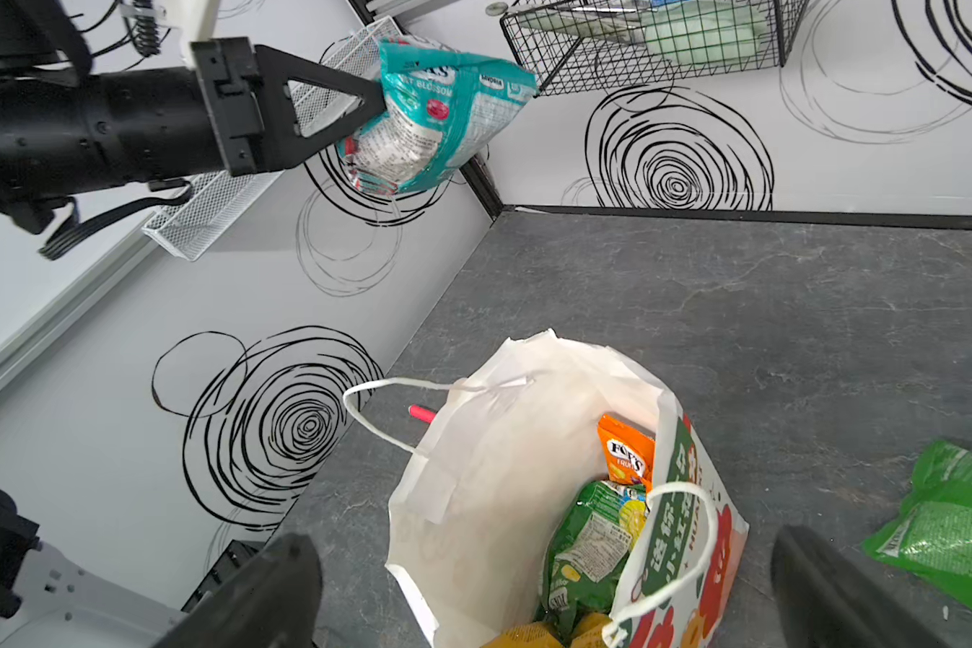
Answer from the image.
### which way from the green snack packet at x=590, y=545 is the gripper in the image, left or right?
Left

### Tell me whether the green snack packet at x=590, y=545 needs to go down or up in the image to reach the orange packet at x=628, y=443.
Up

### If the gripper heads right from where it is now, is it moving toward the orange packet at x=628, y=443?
Yes

